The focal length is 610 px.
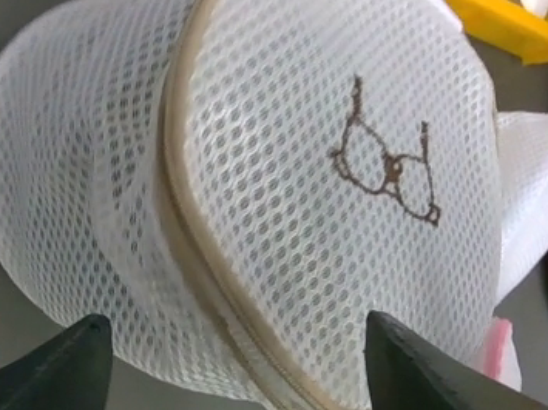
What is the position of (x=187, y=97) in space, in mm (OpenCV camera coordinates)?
(-23, -28, 161)

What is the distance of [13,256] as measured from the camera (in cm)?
22.9

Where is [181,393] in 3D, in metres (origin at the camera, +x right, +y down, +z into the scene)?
(-0.050, 0.101, 0.314)

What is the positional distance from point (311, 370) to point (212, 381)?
3.5 centimetres

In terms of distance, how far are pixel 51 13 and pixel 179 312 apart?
0.550ft

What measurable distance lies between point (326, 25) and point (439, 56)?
0.173 feet

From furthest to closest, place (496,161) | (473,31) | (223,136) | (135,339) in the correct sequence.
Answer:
(473,31) > (496,161) > (135,339) > (223,136)

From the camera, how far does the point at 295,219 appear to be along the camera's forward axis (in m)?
0.18

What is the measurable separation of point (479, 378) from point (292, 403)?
0.256 feet

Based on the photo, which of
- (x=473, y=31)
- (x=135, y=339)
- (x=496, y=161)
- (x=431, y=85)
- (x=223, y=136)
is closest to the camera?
(x=223, y=136)

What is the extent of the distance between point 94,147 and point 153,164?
2.9 cm

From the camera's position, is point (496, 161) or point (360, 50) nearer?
point (360, 50)

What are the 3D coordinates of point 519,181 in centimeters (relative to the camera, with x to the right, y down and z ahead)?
(14.9, -1.4, 37.9)

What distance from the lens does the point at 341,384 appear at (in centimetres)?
17.6

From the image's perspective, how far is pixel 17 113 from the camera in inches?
8.82

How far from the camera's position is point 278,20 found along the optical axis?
183 millimetres

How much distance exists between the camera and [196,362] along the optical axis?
0.18 m

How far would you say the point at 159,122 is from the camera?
163 millimetres

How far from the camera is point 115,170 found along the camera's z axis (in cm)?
17.6

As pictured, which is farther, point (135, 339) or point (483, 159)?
point (483, 159)

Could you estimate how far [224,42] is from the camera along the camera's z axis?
0.17 metres

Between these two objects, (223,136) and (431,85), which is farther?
(431,85)

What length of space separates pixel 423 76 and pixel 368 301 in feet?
0.27
